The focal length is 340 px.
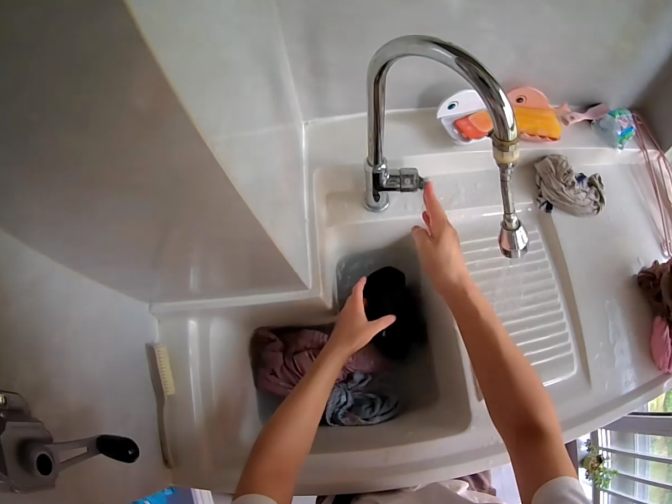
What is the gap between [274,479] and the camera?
0.34 m

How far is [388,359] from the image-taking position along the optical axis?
0.67 m

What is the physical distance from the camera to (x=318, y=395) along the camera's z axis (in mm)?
472

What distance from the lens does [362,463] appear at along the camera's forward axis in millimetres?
472

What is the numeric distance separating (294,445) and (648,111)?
3.606 ft

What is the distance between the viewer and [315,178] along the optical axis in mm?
615

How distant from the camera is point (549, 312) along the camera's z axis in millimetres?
521

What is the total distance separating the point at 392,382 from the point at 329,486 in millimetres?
257

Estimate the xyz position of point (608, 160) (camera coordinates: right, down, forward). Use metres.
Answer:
(0.599, -0.205, 0.556)

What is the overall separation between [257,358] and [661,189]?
104.8 centimetres

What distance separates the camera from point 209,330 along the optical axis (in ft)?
1.88

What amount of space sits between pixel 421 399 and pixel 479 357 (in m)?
0.28

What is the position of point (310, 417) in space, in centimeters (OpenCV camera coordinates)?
(-4.2, 23.5, 44.4)

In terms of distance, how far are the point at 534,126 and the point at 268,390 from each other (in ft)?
2.46

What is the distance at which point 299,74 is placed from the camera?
527mm

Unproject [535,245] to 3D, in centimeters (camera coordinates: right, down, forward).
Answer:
(38.1, -1.1, 57.3)

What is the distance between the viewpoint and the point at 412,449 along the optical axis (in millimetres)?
463

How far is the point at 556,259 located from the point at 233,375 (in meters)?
0.65
